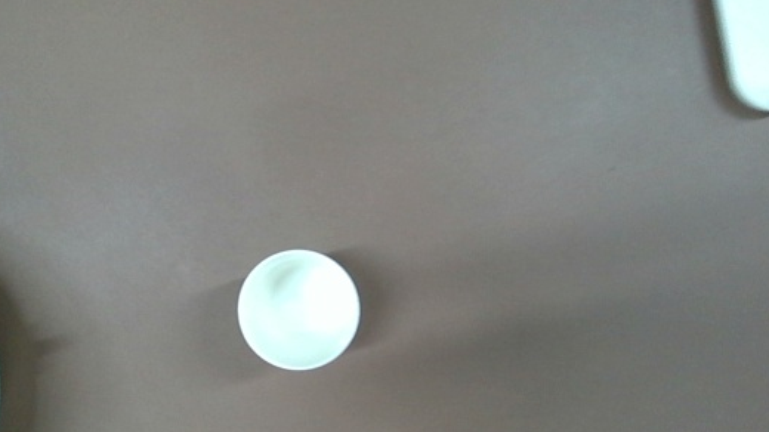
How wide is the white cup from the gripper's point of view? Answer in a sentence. Measured across, the white cup comes to 8.4 cm.
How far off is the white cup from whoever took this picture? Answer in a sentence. In this image, the depth of the white cup is roughly 42.1 cm.
